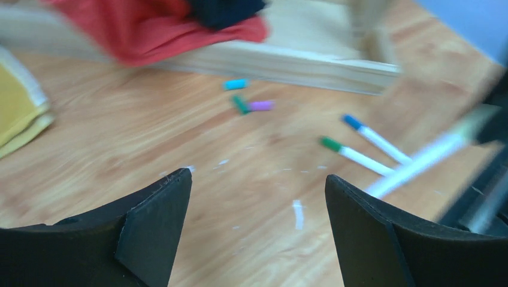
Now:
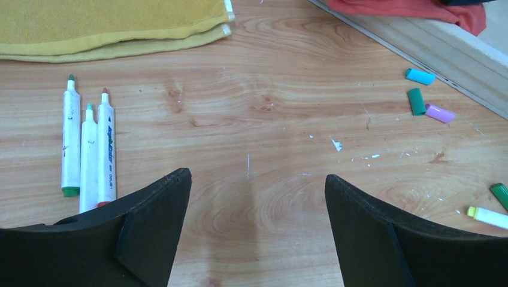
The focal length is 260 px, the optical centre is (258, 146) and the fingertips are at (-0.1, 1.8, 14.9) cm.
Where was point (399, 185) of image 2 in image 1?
[251, 174]
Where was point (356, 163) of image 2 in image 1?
[210, 175]
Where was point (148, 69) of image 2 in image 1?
out of view
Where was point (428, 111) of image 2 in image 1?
[251, 107]
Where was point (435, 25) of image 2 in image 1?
[219, 46]
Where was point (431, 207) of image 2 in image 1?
[283, 179]
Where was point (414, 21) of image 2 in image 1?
[203, 49]
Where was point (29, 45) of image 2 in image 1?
out of view
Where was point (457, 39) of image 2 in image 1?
[241, 49]
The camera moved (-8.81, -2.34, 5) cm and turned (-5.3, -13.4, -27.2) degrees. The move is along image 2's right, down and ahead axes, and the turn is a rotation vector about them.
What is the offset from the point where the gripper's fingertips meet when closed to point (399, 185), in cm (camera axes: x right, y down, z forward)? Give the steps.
Match in image 1: (251, 174)
Lens distortion: small
Without the rotation = (251, 174) rotated by (5.3, 13.4, 27.2) degrees = (304, 159)
Disparity in x = 304 - 399 = -95 px
Pixels from centre = 304 - 258 = 46 px
Depth = (focal length * move right - pixels from centre * move ahead) / disparity = (260 * (-8.81) - 46 * 5) / (-95) = (-2290.6 - 230) / (-95) = -2520.6 / (-95) = 26.5 cm
Right of the camera = (x - centre x) * depth / focal length = (399 - 258) * 26.5 / 260 = 14.4 cm
Down from the camera = (y - centre y) * depth / focal length = (185 - 146) * 26.5 / 260 = 4.0 cm
From the fingertips = (right, down, depth) - fingertips = (14.4, 4.0, 26.5) - (-0.1, 1.8, 14.9) = (14.5, 2.2, 11.6) cm
Would the fingertips close on that exact spot? no
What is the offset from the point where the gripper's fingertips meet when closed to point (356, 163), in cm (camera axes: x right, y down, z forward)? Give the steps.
Match in image 1: (210, 175)
Lens distortion: small
Without the rotation = (210, 175) rotated by (5.3, 13.4, 27.2) degrees = (267, 141)
Disparity in x = 267 - 356 = -89 px
Pixels from centre = 267 - 258 = 9 px
Depth = (focal length * move right - pixels from centre * move ahead) / disparity = (260 * (-8.81) - 9 * 5) / (-89) = (-2290.6 - 45) / (-89) = -2335.6 / (-89) = 26.2 cm
Right of the camera = (x - centre x) * depth / focal length = (356 - 258) * 26.2 / 260 = 9.9 cm
Down from the camera = (y - centre y) * depth / focal length = (163 - 146) * 26.2 / 260 = 1.7 cm
From the fingertips = (right, down, depth) - fingertips = (9.9, 1.7, 26.2) - (-0.1, 1.8, 14.9) = (10.0, -0.1, 11.3) cm
Would the fingertips close on that exact spot? no
